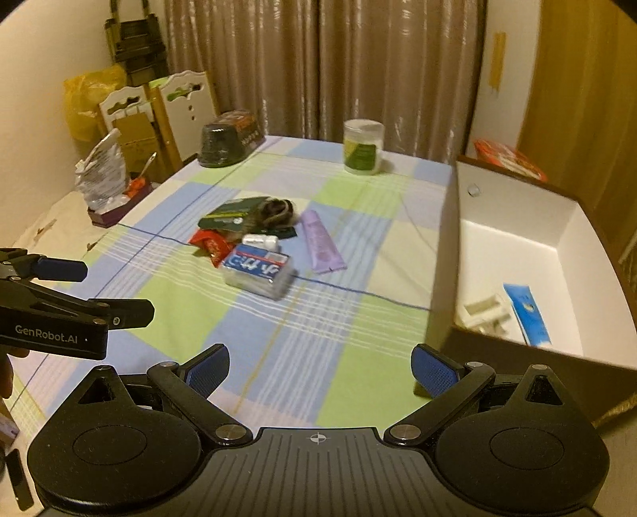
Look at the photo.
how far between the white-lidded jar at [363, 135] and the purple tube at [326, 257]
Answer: roughly 28.7 cm
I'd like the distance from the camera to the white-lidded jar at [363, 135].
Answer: roughly 52.7 cm
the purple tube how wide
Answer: roughly 3.5 cm
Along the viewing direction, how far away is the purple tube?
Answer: roughly 40.2 cm
